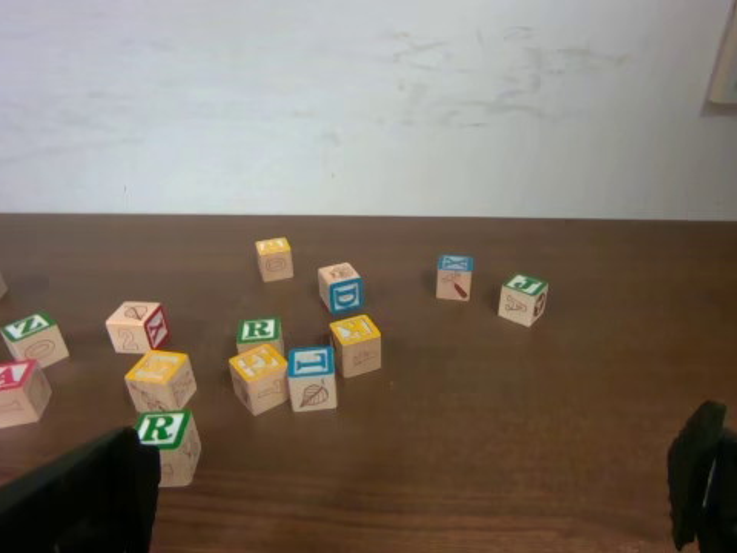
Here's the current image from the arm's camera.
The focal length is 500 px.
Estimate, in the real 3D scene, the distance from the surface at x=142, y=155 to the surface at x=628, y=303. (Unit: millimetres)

564

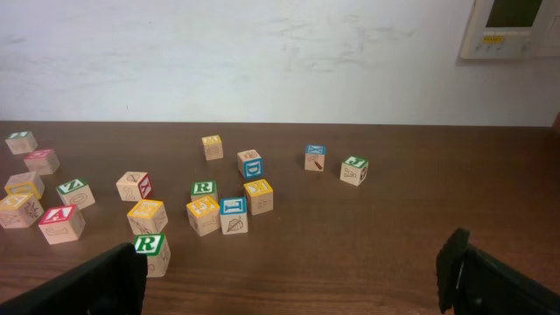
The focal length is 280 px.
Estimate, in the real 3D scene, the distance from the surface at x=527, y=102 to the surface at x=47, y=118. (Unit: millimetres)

1047

